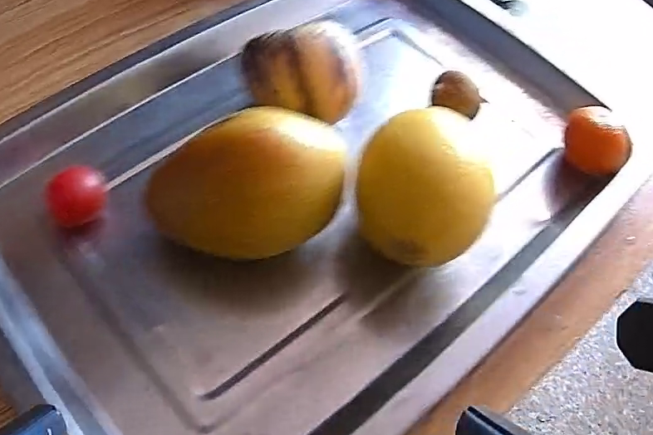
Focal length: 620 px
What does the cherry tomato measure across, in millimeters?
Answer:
25 mm
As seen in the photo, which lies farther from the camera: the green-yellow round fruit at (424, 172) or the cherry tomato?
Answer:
the cherry tomato
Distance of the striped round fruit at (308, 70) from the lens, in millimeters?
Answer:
239 mm
